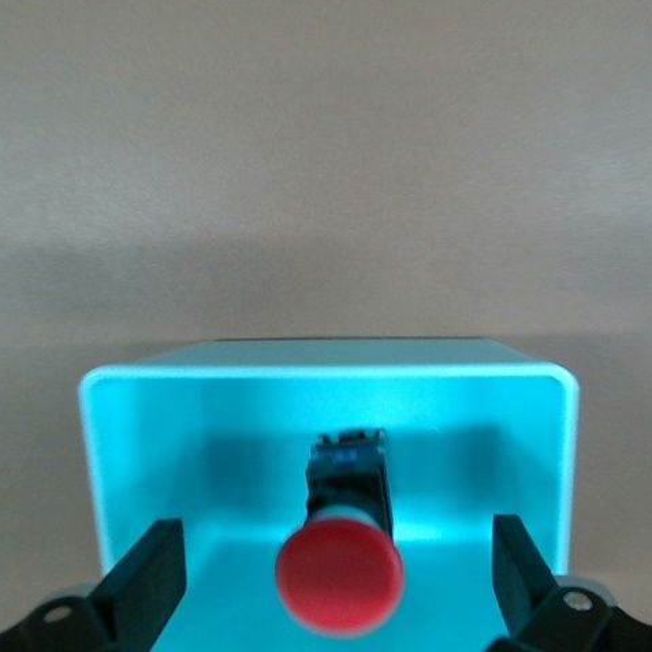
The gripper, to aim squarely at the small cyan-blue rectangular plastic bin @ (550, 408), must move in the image up.
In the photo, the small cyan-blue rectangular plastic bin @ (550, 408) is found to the right of the gripper.
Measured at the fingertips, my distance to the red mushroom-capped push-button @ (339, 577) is 1.5 centimeters.
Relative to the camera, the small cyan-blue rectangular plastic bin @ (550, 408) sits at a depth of 16.4 centimeters.
